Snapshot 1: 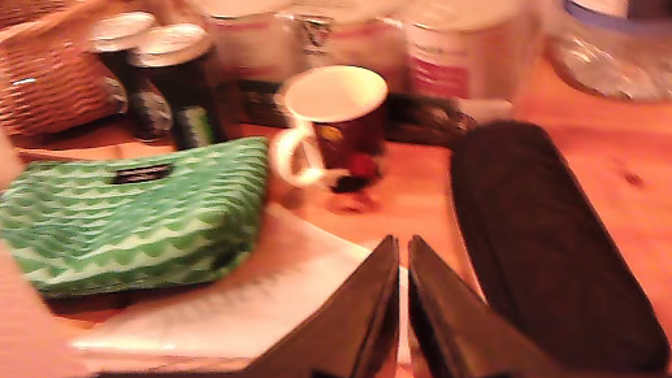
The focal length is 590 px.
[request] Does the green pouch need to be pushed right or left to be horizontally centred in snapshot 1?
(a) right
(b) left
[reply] (a) right
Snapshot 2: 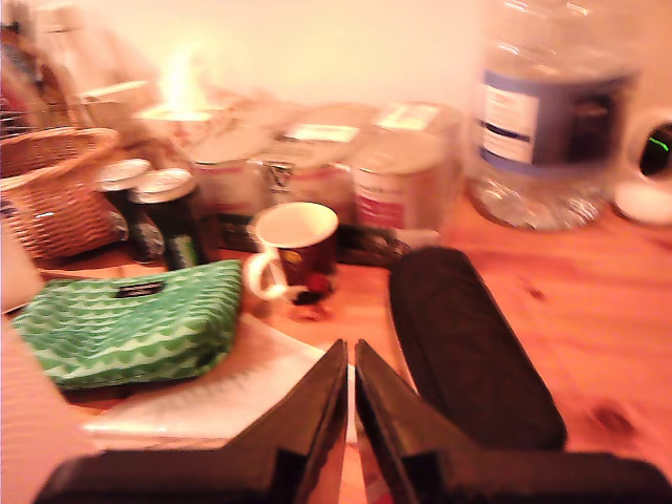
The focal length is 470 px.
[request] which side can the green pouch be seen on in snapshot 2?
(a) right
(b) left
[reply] (b) left
